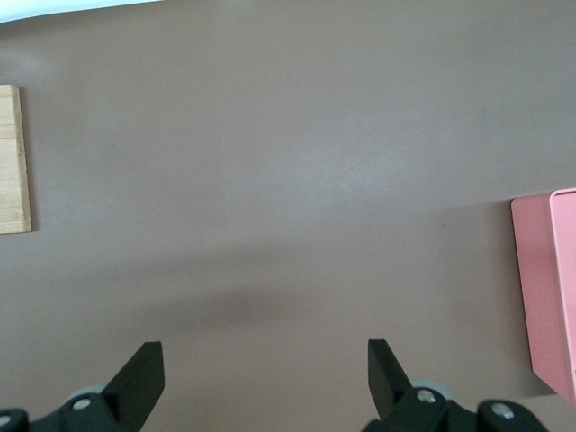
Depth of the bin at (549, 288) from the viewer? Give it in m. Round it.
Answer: I'd say 0.50 m.
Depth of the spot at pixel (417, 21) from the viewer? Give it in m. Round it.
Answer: I'd say 0.57 m.
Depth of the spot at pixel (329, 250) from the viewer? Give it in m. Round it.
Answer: I'd say 0.58 m.
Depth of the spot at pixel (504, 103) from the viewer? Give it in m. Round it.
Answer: I'd say 0.57 m.
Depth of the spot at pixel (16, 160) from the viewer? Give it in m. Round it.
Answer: I'd say 0.56 m.
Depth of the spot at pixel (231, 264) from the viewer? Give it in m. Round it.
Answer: I'd say 0.58 m.
